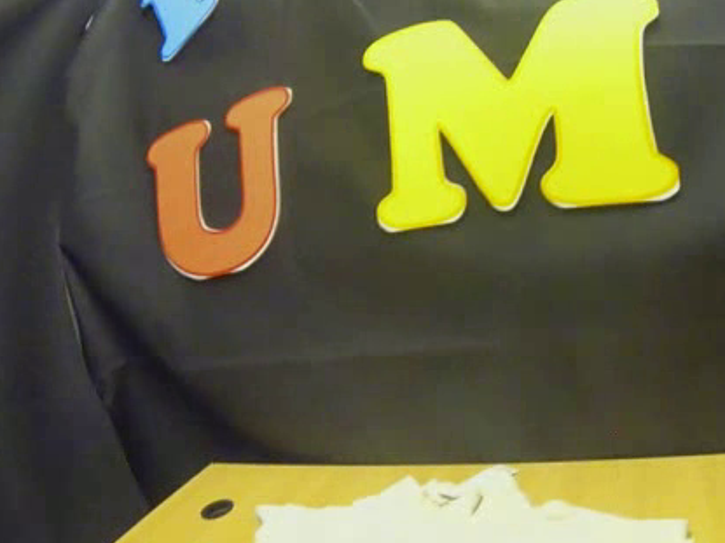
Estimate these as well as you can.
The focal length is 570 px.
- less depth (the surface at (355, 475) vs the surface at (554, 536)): the surface at (554, 536)
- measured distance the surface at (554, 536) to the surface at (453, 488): 185 millimetres
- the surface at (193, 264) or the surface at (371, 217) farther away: the surface at (193, 264)
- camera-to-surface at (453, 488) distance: 617 millimetres
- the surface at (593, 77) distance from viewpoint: 571 millimetres
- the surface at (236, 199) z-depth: 845 millimetres
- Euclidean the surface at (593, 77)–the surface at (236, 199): 525 millimetres
